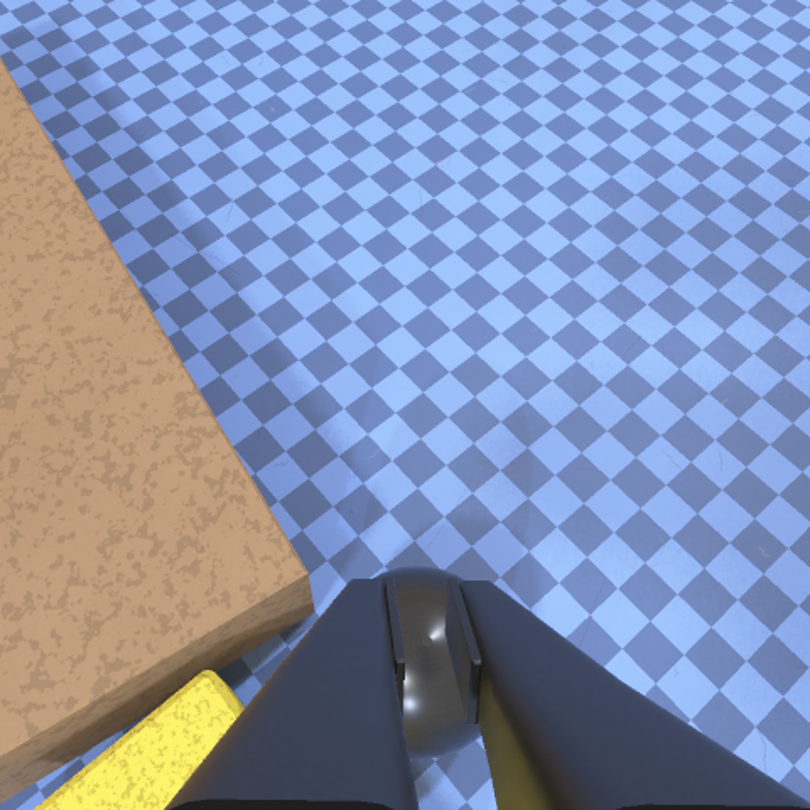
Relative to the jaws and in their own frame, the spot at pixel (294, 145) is 2.9 cm to the left, 7.5 cm up and 21.1 cm forward.
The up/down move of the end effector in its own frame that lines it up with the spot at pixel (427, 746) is 5.9 cm down.
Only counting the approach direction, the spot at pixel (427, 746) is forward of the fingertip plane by 4.2 cm.
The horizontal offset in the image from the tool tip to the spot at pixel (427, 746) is 0.8 cm to the right.
